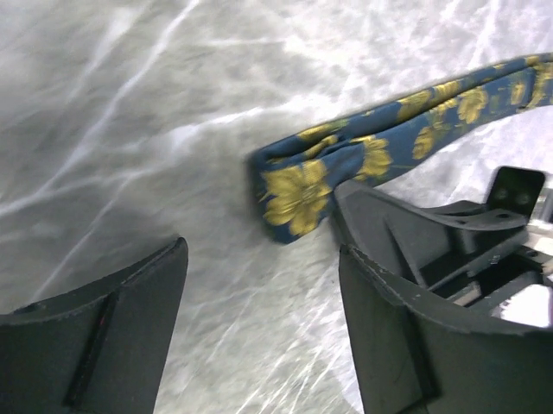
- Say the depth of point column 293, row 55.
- 15.3 centimeters
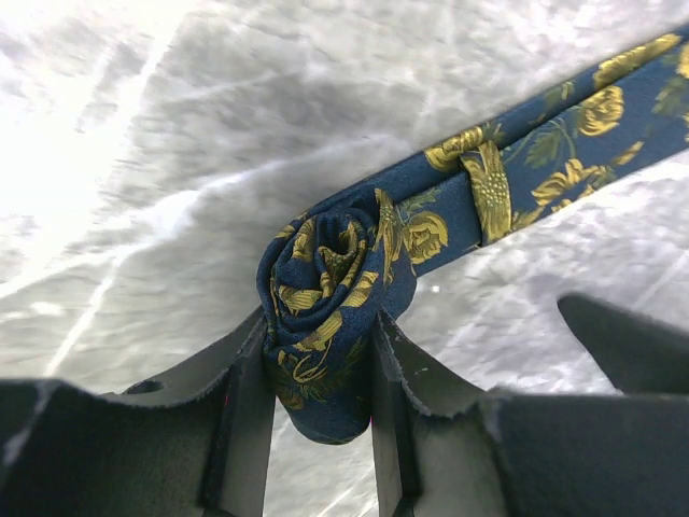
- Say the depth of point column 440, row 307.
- 20.9 centimeters
